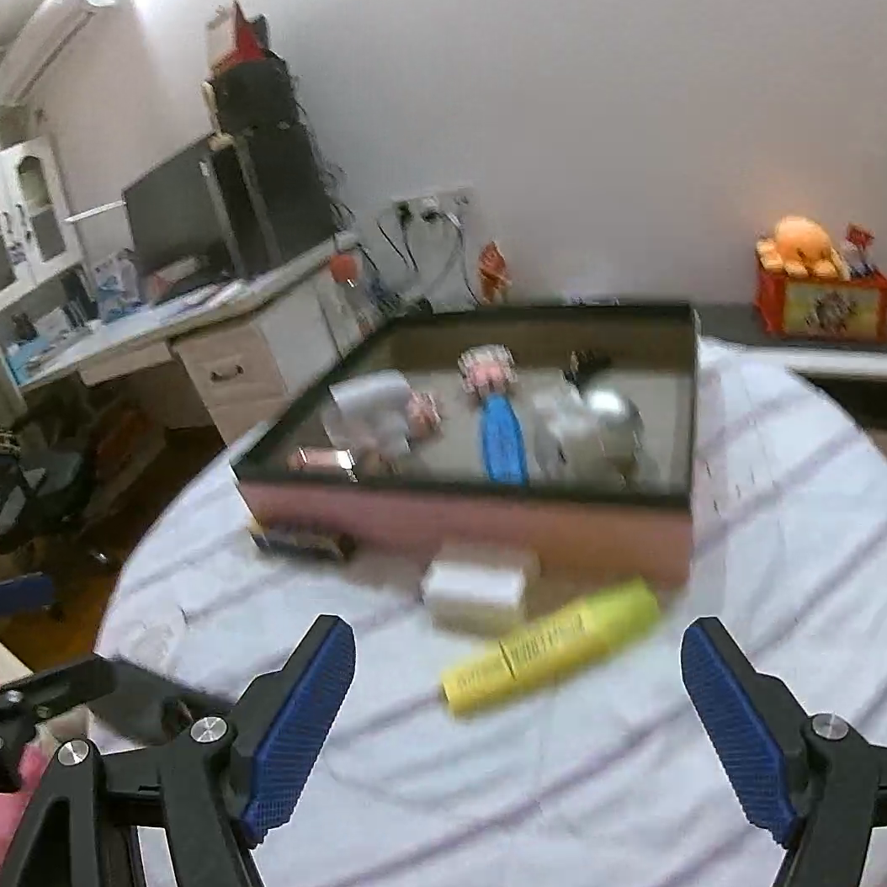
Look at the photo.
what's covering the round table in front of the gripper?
it's covered with a white cloth that has darker stripes.
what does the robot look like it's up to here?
it looks like it's picking up or sorting small items around an open box.
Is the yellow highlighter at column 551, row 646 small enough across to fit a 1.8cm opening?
No
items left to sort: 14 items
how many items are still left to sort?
14 items
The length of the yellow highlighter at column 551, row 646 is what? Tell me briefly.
Around 10.5cm, longest side.
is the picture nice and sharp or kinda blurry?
kinda blurry
